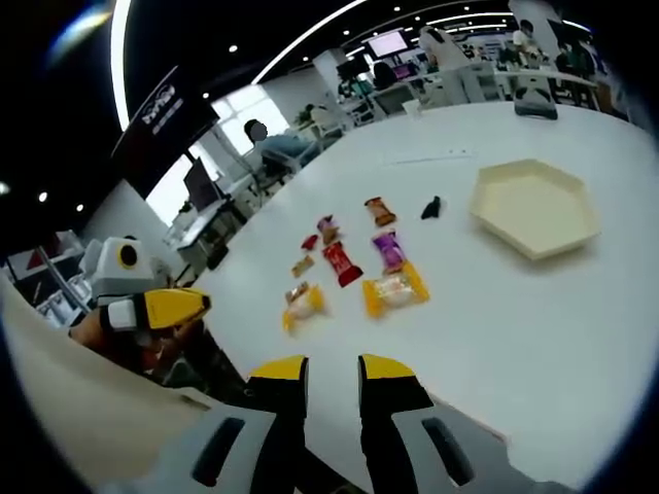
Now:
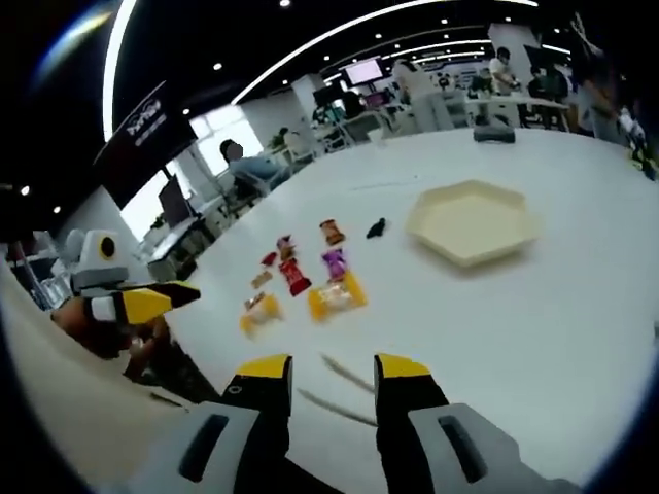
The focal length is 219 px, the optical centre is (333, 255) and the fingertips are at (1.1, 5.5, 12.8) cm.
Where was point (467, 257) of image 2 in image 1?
[542, 250]
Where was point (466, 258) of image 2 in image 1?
[540, 251]
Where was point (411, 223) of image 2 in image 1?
[473, 205]
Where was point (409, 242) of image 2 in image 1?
[469, 226]
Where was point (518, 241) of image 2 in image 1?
[589, 233]
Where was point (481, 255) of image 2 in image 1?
[556, 248]
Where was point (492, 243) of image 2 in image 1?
[559, 233]
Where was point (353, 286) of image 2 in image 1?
[414, 279]
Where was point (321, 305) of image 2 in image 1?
[378, 300]
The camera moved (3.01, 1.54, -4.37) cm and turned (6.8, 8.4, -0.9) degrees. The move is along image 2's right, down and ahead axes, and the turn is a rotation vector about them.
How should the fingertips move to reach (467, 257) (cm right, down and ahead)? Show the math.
Match in image 1: (542, 250)
Lens distortion: too large to triangulate
Depth by eye ≈ 22.1 cm
Right of the camera ≈ 15.7 cm
Down from the camera ≈ 0.3 cm
From the fingertips = (right, down, depth) − fingertips = (15.7, 0.3, 22.1) − (1.1, 5.5, 12.8) = (14.6, -5.2, 9.3) cm
If I closed now, would that point be between the fingertips? no
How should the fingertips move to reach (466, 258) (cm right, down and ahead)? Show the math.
Match in image 1: (540, 251)
Lens distortion: too large to triangulate
Depth by eye ≈ 22.3 cm
Right of the camera ≈ 15.7 cm
Down from the camera ≈ 0.4 cm
From the fingertips = (right, down, depth) − fingertips = (15.7, 0.4, 22.3) − (1.1, 5.5, 12.8) = (14.6, -5.1, 9.5) cm
If I closed now, would that point be between the fingertips? no
